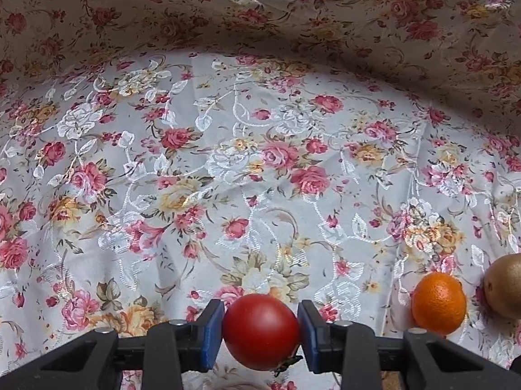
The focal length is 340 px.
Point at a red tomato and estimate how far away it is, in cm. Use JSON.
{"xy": [261, 333], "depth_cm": 12.5}
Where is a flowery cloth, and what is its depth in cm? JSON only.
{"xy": [138, 129], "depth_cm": 25.4}
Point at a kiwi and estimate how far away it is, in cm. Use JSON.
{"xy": [518, 280], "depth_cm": 18.5}
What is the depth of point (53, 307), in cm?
18.0
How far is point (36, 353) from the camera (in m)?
0.167
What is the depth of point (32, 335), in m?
0.172
